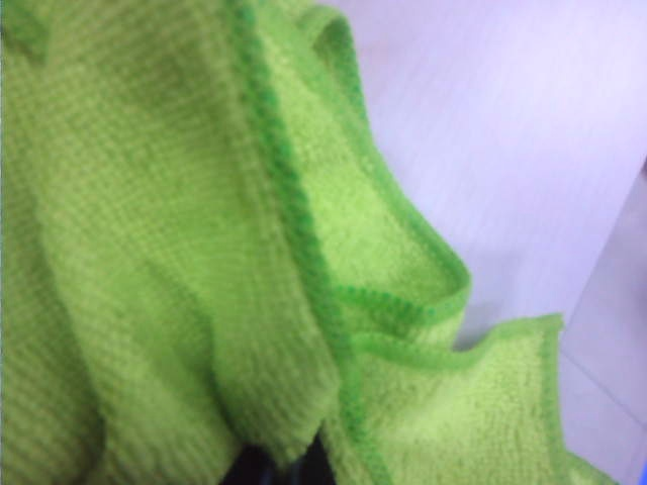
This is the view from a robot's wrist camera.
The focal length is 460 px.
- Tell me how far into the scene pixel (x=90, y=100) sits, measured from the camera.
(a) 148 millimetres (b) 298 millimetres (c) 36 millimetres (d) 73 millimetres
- (d) 73 millimetres
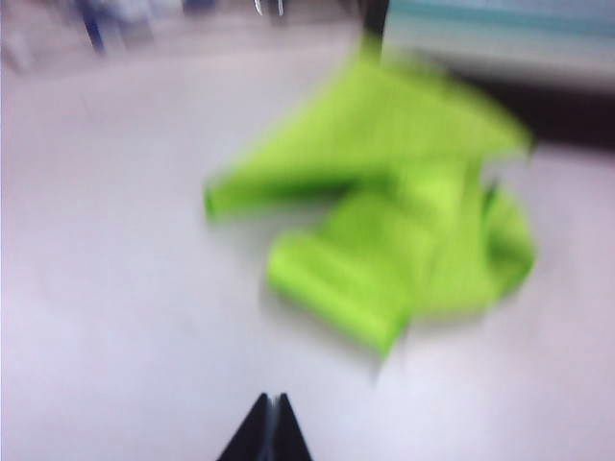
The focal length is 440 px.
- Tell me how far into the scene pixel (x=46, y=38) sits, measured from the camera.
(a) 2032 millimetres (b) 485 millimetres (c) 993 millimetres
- (b) 485 millimetres
